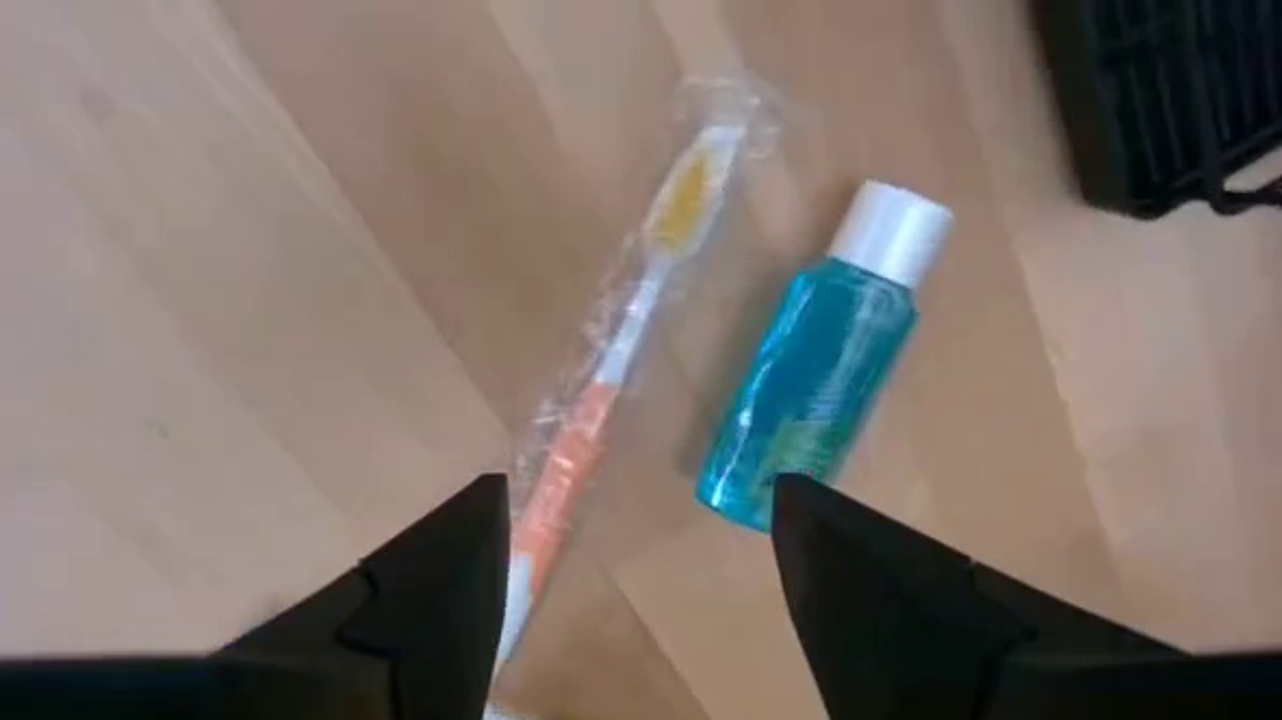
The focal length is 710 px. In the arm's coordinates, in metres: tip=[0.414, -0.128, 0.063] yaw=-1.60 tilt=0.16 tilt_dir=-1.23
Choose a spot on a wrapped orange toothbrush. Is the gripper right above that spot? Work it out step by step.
Wrapped orange toothbrush: at (599, 423)
Where the gripper would land: (583, 372)
Error right in the picture: about 0.004 m
Error up in the picture: about -0.014 m
Picture right, in the arm's axes = (cos(yaw), sin(yaw)) = (cos(-1.60), sin(-1.60)) = (-0.029, -1.000)
Picture up, in the arm's axes = (-sin(yaw), cos(yaw)) = (1.000, -0.029)
Move = error right * picture right + error up * picture up = 0.004 * (-0.029, -1.000) + (-0.014) * (1.000, -0.029) = (-0.014, -0.004) m
Target = tip + move = (0.414, -0.128) + (-0.014, -0.004) = (0.400, -0.132) m
Length of the move = sqrt((-0.014)^2 + (-0.004)^2) = 0.015 m
Lined up (within 0.02 m)? 0.015 < 0.02, so yes
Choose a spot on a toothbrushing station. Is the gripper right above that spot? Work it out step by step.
Toothbrushing station: at (1168, 98)
Where the gripper would land: (583, 372)
Error right in the picture: about 0.144 m
Error up in the picture: about 0.067 m
Picture right, in the arm's axes = (cos(yaw), sin(yaw)) = (cos(-1.60), sin(-1.60)) = (-0.029, -1.000)
Picture up, in the arm's axes = (-sin(yaw), cos(yaw)) = (1.000, -0.029)
Move = error right * picture right + error up * picture up = 0.144 * (-0.029, -1.000) + 0.067 * (1.000, -0.029) = (0.063, -0.146) m
Target = tip + move = (0.414, -0.128) + (0.063, -0.146) = (0.477, -0.274) m
Length of the move = sqrt(0.063^2 + (-0.146)^2) = 0.159 m
Lined up (within 0.02 m)? 0.159 >= 0.02, so no
